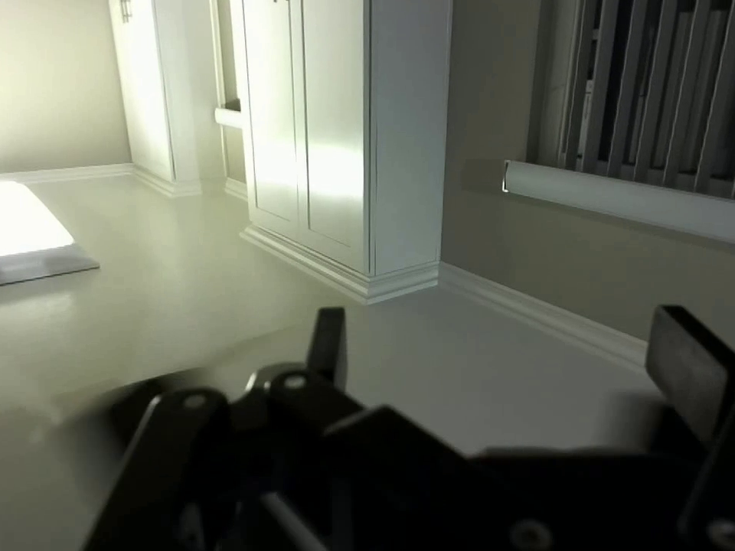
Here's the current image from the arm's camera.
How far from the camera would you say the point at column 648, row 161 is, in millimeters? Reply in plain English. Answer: From the lens, the point at column 648, row 161 is about 1378 mm away.
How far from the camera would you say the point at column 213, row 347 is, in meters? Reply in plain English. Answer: The point at column 213, row 347 is at a depth of 1.397 m.
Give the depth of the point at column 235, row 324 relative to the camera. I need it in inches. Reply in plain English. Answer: Relative to the camera, the point at column 235, row 324 sits at a depth of 59.5 in.
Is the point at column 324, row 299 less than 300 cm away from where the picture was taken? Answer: Yes.
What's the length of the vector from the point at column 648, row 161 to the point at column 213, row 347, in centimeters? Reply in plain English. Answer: From the point at column 648, row 161 to the point at column 213, row 347 it is 117.8 cm.
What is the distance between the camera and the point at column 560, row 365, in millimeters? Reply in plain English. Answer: Relative to the camera, the point at column 560, row 365 sits at a depth of 1316 mm.
